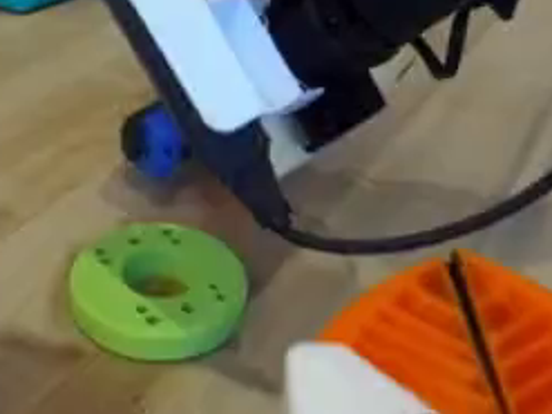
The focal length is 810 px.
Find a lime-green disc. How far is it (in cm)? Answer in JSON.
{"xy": [155, 276], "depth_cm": 42.2}
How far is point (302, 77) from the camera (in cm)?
38.8
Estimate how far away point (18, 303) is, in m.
0.41
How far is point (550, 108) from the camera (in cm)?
64.2
